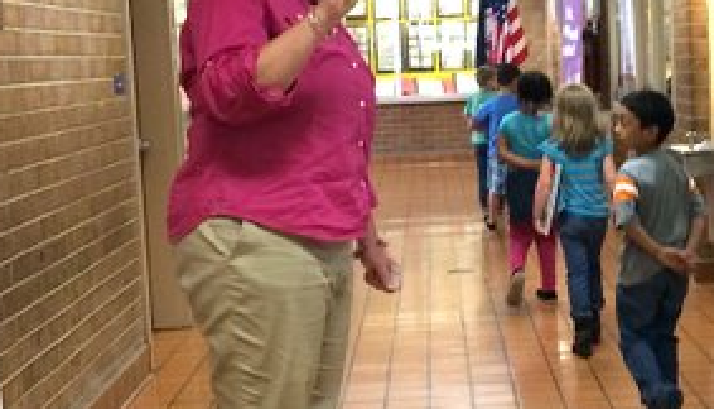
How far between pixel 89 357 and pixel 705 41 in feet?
15.1

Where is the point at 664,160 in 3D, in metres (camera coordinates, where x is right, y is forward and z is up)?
(1.09, 5.40, 0.16)

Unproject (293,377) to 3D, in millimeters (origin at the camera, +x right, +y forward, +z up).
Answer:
(-122, 3024, -337)

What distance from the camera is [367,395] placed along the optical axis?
20.8 ft

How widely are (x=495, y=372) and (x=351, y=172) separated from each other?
145 inches

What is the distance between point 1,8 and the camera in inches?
195

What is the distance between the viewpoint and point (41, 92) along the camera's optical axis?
5.44 m

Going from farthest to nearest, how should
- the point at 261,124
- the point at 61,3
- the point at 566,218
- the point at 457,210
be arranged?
the point at 457,210
the point at 566,218
the point at 61,3
the point at 261,124

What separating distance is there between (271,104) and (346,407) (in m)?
3.39

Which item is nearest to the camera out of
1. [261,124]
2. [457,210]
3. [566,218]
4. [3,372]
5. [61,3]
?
[261,124]

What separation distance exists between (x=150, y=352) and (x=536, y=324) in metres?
2.00

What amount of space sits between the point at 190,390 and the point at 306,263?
3735 millimetres

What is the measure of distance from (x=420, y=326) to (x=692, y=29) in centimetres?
256

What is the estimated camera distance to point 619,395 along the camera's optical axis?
19.9ft

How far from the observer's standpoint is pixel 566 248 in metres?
7.13

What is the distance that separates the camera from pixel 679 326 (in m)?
7.37

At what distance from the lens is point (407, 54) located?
21.1 metres

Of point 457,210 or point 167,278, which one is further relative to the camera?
point 457,210

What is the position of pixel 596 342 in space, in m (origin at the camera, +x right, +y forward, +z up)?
(1.11, 7.08, -0.64)

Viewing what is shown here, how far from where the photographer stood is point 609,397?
6032 millimetres

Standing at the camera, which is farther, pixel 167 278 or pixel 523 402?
pixel 167 278

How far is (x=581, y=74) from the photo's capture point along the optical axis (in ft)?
48.4

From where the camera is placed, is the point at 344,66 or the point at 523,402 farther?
the point at 523,402
